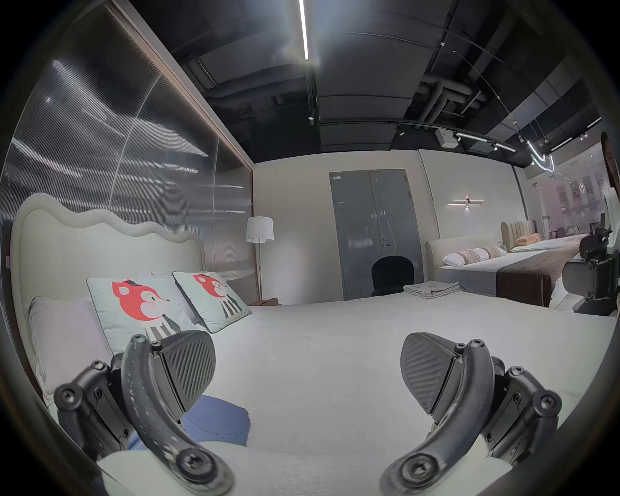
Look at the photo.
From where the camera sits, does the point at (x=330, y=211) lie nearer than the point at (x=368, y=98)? no
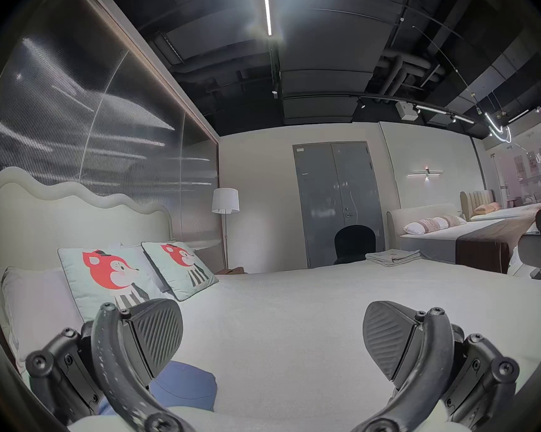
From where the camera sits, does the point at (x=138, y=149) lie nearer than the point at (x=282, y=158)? yes
